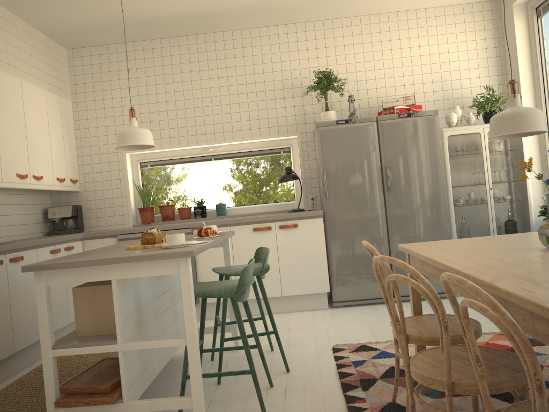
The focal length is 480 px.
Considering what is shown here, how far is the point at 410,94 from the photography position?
4.93m

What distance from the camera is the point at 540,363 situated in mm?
2644

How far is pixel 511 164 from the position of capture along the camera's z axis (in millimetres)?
4439

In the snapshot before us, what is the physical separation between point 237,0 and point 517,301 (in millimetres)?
3873

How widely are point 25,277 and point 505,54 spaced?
4.90 m

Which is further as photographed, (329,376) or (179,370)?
(179,370)

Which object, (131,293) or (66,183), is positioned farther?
(66,183)

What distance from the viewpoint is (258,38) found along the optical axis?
5003 mm

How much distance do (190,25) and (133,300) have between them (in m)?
3.29

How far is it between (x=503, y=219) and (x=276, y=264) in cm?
216

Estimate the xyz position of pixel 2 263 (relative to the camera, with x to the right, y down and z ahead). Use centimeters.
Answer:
(-188, 42, 329)

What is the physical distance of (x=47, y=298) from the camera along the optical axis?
2.21 metres

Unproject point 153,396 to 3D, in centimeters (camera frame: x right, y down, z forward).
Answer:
(-70, 112, 274)

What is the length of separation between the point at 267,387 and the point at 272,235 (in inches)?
74.1

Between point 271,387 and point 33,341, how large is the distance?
199 centimetres

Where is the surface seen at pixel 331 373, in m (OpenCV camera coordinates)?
(0.34, 1.02, 2.82)

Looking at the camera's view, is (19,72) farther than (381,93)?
No

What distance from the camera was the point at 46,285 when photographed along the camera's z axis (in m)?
2.20

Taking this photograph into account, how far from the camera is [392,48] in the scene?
4938mm

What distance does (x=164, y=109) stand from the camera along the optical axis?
199 inches

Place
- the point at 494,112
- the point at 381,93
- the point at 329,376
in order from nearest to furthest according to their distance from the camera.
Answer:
the point at 329,376
the point at 494,112
the point at 381,93

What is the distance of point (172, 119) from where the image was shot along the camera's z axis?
16.6 ft

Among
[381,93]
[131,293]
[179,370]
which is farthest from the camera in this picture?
[381,93]
